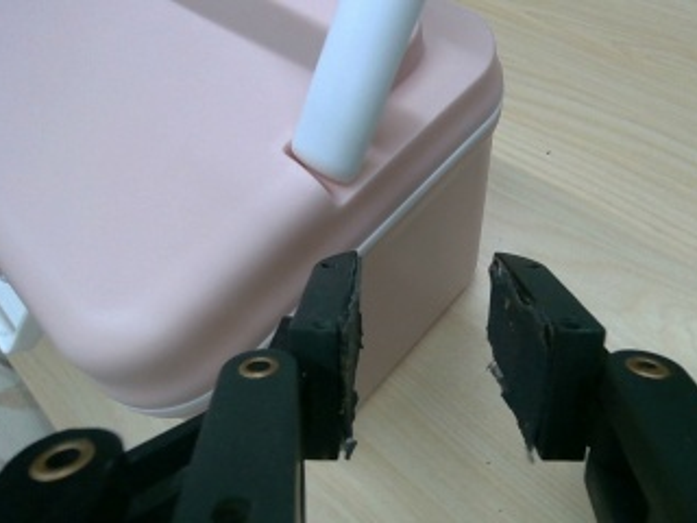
### Can you tell if the spot at pixel (543, 62) is more than 45 cm away from the camera?
A. Yes
B. No
B

### The spot at pixel (367, 188) or the spot at pixel (390, 314): which one is farther away from the camera?
A. the spot at pixel (367, 188)
B. the spot at pixel (390, 314)
B

### Ranking the spot at pixel (164, 360) and the spot at pixel (57, 147) by distance from the camera, which comes out farther?
A. the spot at pixel (164, 360)
B. the spot at pixel (57, 147)
B

### In the actual world, the spot at pixel (523, 482) is how far from the spot at pixel (57, 147)?
A. 22.7 cm
B. 4.9 cm
C. 2.3 cm
D. 10.5 cm
A

